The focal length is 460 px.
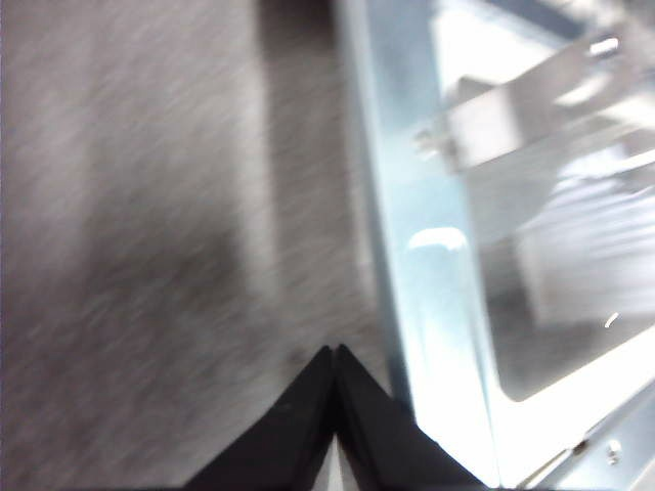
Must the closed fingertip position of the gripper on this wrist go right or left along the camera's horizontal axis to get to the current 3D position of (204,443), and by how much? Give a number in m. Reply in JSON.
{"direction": "left", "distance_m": 0.036}

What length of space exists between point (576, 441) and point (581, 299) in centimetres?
6.2

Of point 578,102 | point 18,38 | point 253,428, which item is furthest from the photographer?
point 578,102

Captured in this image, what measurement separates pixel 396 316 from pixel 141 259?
6.7 cm

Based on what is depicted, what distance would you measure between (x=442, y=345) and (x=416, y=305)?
0.046 ft

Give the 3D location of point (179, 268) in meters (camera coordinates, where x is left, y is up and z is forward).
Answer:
(0.041, -0.006, 0.124)

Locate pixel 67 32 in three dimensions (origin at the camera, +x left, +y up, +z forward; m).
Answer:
(0.064, 0.051, 0.110)

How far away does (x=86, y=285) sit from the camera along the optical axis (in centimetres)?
11.0

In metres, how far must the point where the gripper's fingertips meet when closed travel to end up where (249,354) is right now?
0.03

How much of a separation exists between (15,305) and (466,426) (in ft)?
0.37

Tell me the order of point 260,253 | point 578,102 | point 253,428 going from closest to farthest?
point 253,428
point 260,253
point 578,102

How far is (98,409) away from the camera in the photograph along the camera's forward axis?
0.11m

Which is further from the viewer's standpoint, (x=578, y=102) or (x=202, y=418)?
(x=578, y=102)

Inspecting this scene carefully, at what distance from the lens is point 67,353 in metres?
0.11

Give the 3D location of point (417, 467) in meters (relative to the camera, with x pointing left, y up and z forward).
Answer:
(-0.012, -0.032, 0.068)

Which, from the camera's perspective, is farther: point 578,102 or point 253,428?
point 578,102

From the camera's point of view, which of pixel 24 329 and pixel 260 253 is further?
pixel 260 253

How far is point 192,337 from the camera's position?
0.12 metres

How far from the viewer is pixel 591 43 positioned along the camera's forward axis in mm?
146

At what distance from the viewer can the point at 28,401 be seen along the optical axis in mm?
100

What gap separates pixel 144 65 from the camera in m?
0.12

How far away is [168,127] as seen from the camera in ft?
0.41

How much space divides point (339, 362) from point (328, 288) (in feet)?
0.16

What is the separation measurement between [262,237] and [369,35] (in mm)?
64

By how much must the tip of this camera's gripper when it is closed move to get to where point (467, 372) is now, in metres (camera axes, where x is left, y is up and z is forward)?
(-0.036, -0.006, 0.007)

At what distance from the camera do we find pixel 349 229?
16.1cm

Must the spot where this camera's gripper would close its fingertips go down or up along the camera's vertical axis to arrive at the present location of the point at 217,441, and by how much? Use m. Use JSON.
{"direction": "down", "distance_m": 0.023}
